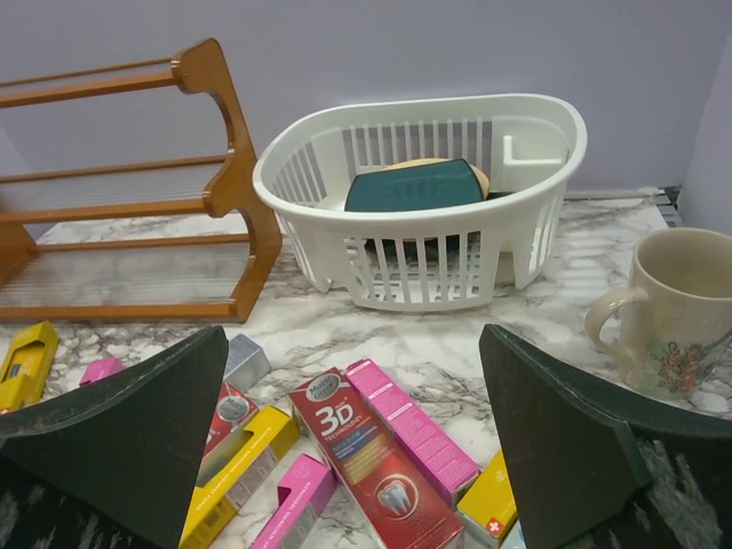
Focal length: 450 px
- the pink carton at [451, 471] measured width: 0.03 m
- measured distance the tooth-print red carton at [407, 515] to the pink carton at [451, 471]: 0.05 m
